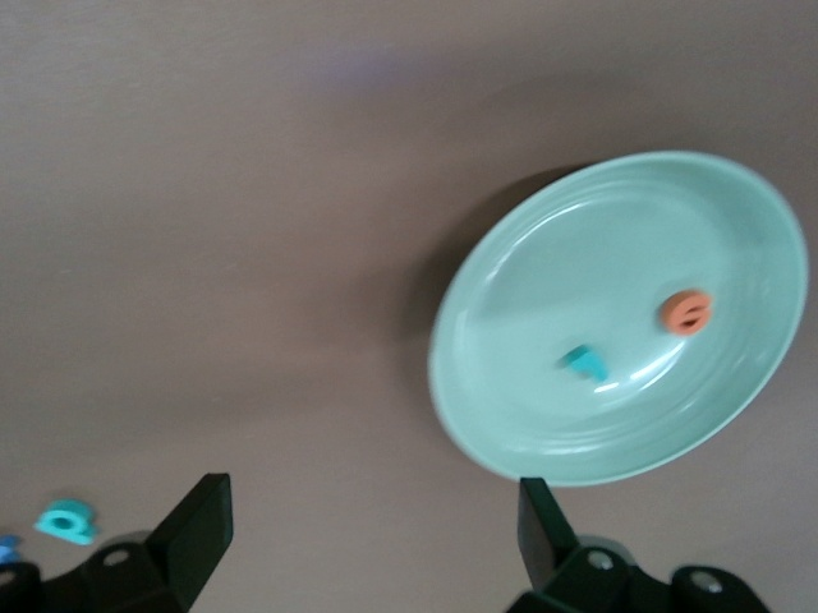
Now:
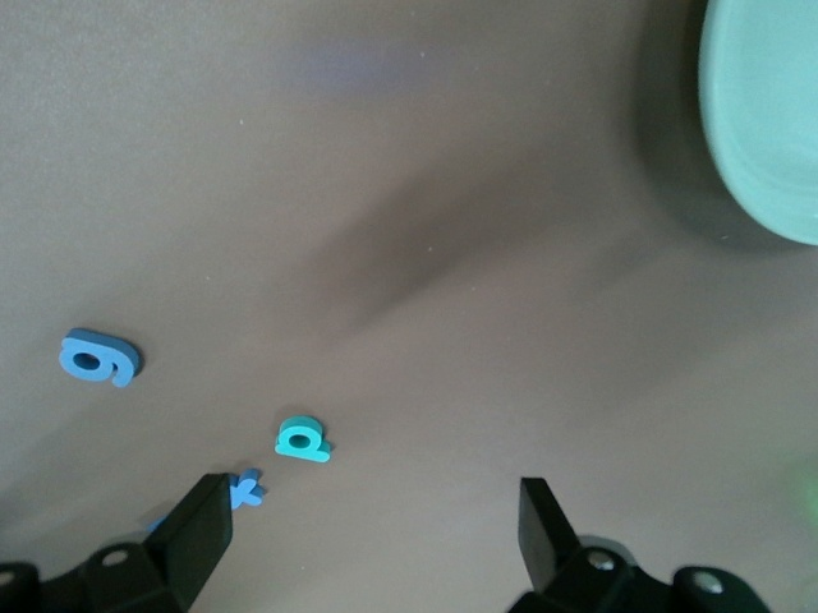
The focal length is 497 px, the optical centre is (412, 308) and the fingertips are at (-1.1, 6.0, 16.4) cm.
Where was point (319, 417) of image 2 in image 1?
[91, 505]
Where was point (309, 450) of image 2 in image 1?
[71, 532]
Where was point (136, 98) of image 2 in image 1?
out of view
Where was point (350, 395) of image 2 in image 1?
[125, 493]
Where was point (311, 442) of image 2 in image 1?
[74, 526]
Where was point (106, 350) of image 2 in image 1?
out of view
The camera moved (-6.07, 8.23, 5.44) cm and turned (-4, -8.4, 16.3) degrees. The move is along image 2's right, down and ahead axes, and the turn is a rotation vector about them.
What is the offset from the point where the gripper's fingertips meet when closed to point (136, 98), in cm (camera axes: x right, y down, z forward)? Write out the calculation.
Same point in image 1: out of view, so can't triangulate
Estimated depth ~ 19.0 cm
Right of the camera ~ -10.7 cm
Down from the camera ~ -8.1 cm
Offset = (right, down, depth) - fingertips = (-10.7, -8.1, 19.0) - (-1.1, 6.0, 16.4) = (-9.6, -14.1, 2.6) cm
Between the fingers? no
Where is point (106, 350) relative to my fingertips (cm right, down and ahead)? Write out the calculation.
Same point in image 1: out of view, so can't triangulate
Estimated depth ~ 23.4 cm
Right of the camera ~ -14.6 cm
Down from the camera ~ 2.0 cm
Offset = (right, down, depth) - fingertips = (-14.6, 2.0, 23.4) - (-1.1, 6.0, 16.4) = (-13.5, -4.0, 7.0) cm
Between the fingers? no
